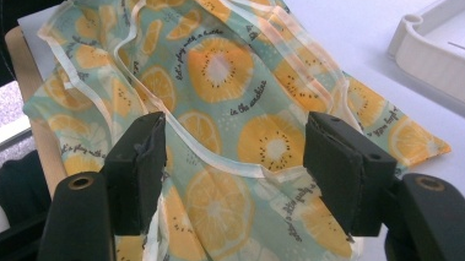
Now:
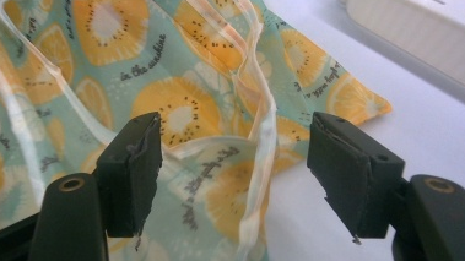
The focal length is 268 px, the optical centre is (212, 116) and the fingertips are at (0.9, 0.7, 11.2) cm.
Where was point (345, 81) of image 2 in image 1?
[404, 123]
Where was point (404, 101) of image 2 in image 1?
[462, 143]
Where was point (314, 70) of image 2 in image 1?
[374, 112]
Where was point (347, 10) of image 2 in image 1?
[397, 61]
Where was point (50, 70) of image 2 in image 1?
[154, 102]
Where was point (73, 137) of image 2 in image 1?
[180, 159]
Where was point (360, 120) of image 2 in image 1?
[422, 158]
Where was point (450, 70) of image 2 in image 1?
out of view
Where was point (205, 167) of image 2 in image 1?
[299, 192]
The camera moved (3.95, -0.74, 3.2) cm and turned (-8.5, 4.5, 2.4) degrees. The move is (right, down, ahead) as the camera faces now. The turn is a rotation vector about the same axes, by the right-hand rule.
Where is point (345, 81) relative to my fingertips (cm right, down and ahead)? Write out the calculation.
Match in image 1: (404, 123)
Lens distortion: small
Without the rotation = (404, 123) rotated by (8.5, -4.5, -2.4) degrees = (375, 76)
Shift in x = 375 − 345 = 30 px
Pixels from centre = 375 − 212 = 163 px
Depth = (focal length × move right − pixels from centre × move ahead) / shift = (268 × 3.95 − 163 × 3.2) / 30 = (1058.6 − 521.6) / 30 = 537 / 30 = 17.9 cm
Right of the camera = (x − centre x) × depth / focal length = (345 − 212) × 17.9 / 268 = 8.9 cm
Down from the camera = (y − centre y) × depth / focal length = (81 − 116) × 17.9 / 268 = -2.3 cm
Offset = (right, down, depth) − fingertips = (8.9, -2.3, 17.9) − (0.9, 0.7, 11.2) = (8.0, -3.0, 6.7) cm
Between the fingers? no
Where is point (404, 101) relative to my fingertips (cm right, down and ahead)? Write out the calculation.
Match in image 1: (462, 143)
Lens distortion: small
Without the rotation = (462, 143) rotated by (8.5, -4.5, -2.4) degrees = (425, 93)
Shift in x = 425 − 404 = 21 px
Pixels from centre = 425 − 212 = 213 px
Depth = (focal length × move right − pixels from centre × move ahead) / shift = (268 × 3.95 − 213 × 3.2) / 21 = (1058.6 − 681.6) / 21 = 377 / 21 = 18.0 cm
Right of the camera = (x − centre x) × depth / focal length = (404 − 212) × 18.0 / 268 = 12.9 cm
Down from the camera = (y − centre y) × depth / focal length = (101 − 116) × 18.0 / 268 = -1.0 cm
Offset = (right, down, depth) − fingertips = (12.9, -1.0, 18.0) − (0.9, 0.7, 11.2) = (12.0, -1.7, 6.8) cm
Between the fingers? no
